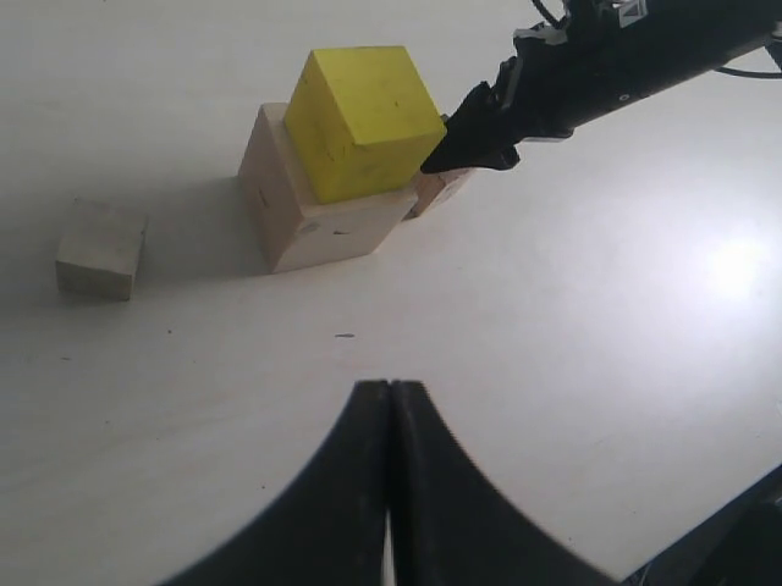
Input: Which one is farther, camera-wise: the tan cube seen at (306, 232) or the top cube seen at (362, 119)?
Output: The tan cube sits farther back.
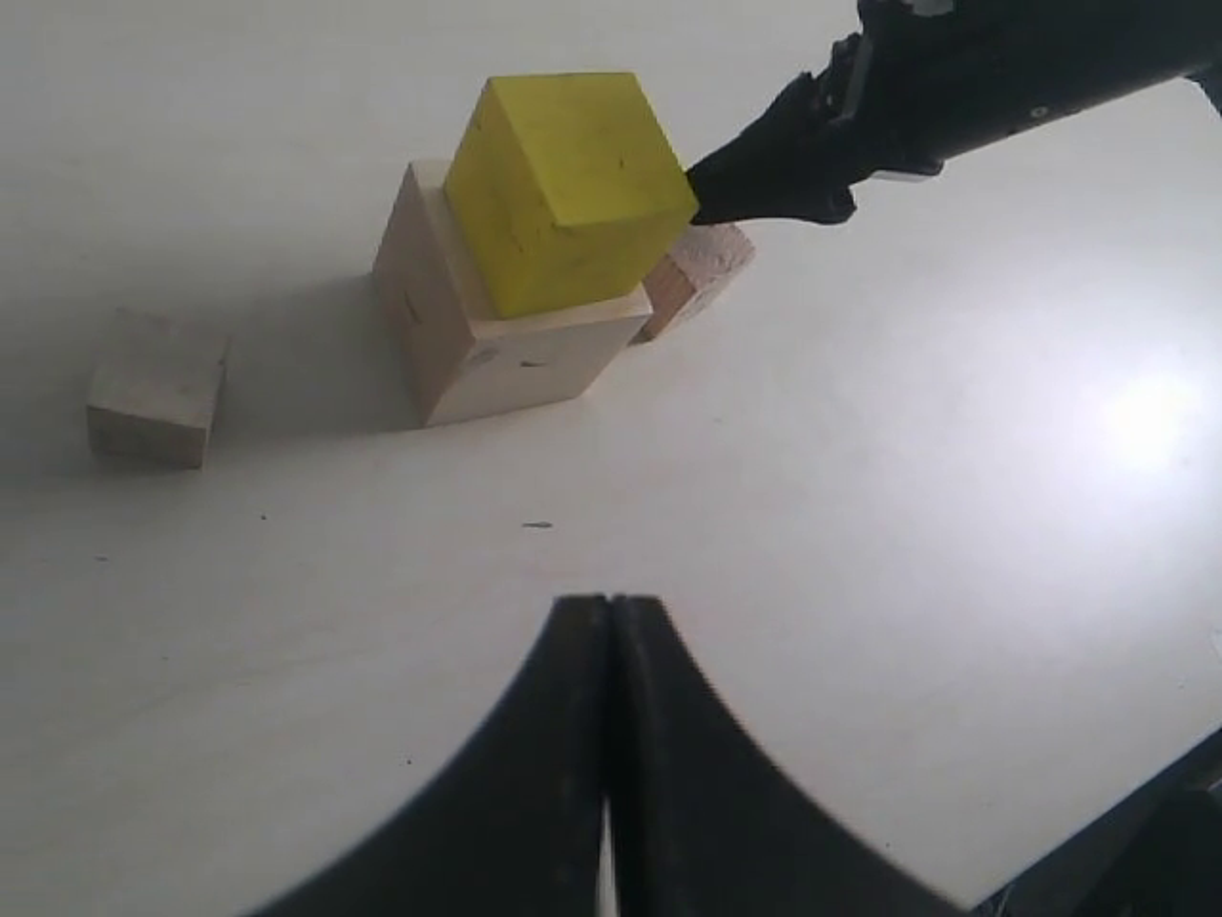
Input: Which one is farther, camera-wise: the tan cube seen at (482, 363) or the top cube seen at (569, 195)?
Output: The tan cube sits farther back.
